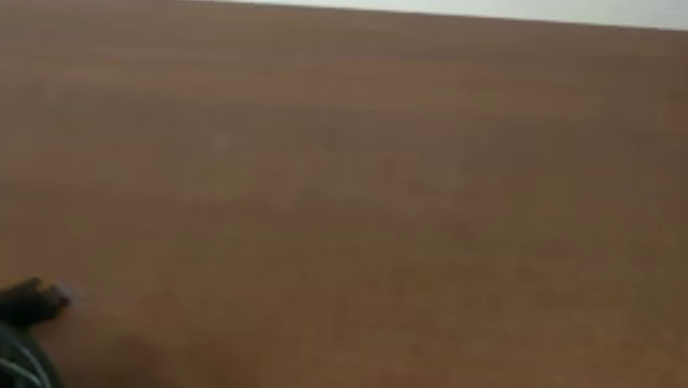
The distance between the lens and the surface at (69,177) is 445 mm.
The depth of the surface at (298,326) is 351 mm.
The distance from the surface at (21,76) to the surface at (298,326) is 296 mm.
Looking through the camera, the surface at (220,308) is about 361 mm away.
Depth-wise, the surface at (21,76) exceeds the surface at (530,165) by 92 mm.
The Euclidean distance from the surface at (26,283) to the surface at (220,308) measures 82 mm.
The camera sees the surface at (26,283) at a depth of 362 mm.
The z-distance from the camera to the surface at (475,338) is 342 mm.
